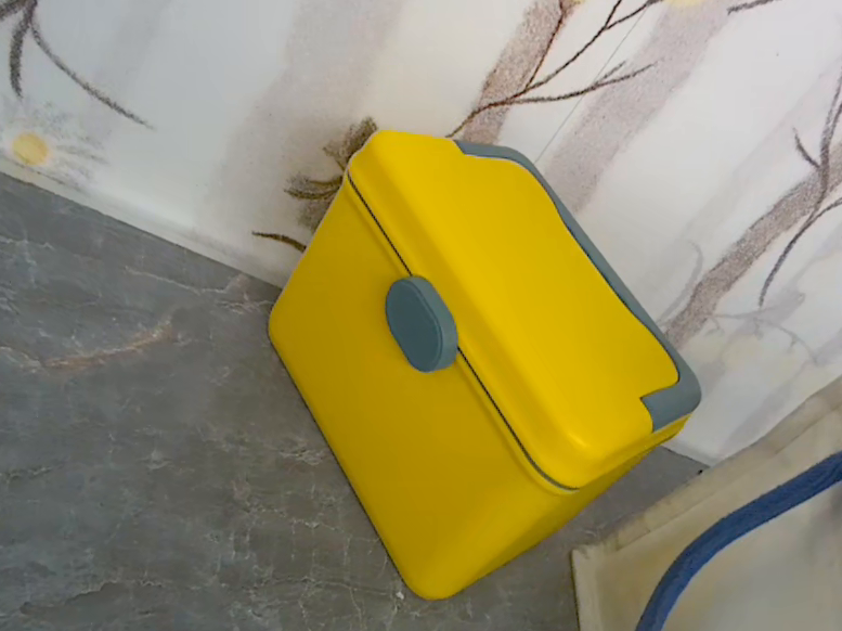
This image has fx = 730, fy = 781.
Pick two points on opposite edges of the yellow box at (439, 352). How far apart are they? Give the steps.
Physical size ≈ 19.2 cm
Edge pixels: (327, 439), (586, 238)
Size in the image = √((586 - 327)² + (439 - 238)²) = 328 px
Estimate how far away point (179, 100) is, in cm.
44.9
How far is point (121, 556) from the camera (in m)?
0.33
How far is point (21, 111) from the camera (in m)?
0.43
